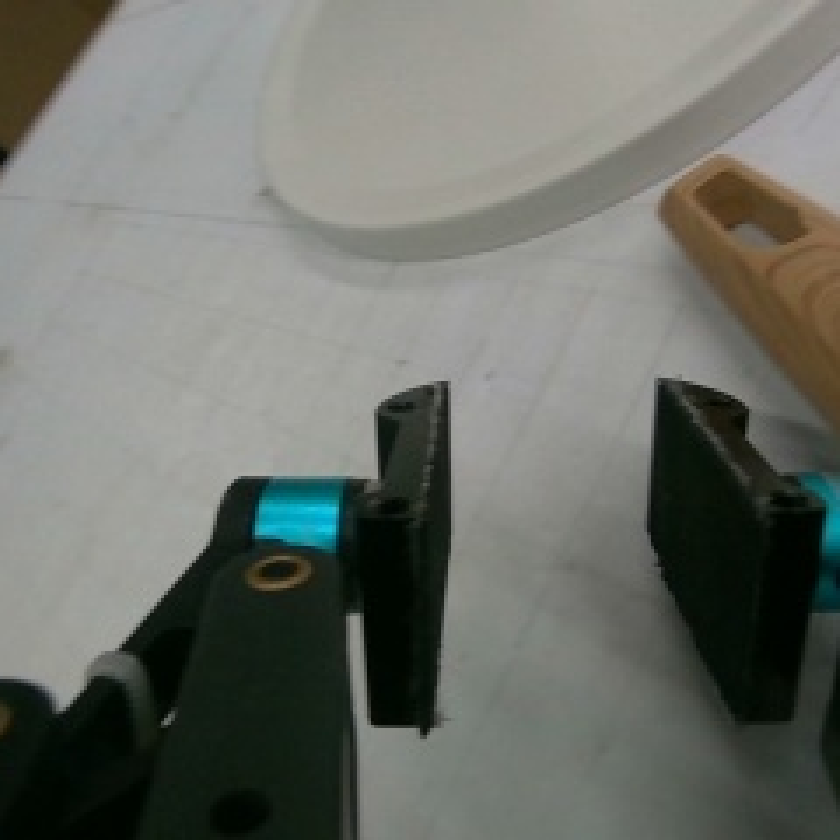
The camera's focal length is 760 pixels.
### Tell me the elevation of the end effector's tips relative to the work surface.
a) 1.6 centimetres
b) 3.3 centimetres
a

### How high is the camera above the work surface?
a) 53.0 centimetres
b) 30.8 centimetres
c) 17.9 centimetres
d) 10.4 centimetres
d

